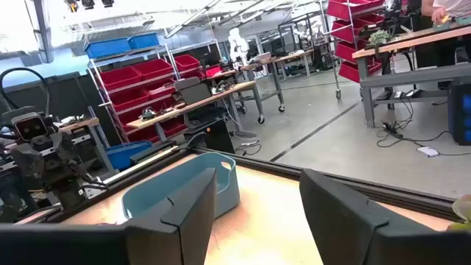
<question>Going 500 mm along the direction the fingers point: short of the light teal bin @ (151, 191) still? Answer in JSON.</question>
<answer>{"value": false}</answer>
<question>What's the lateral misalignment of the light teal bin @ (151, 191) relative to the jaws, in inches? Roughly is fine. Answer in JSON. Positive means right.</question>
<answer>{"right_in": -7}</answer>
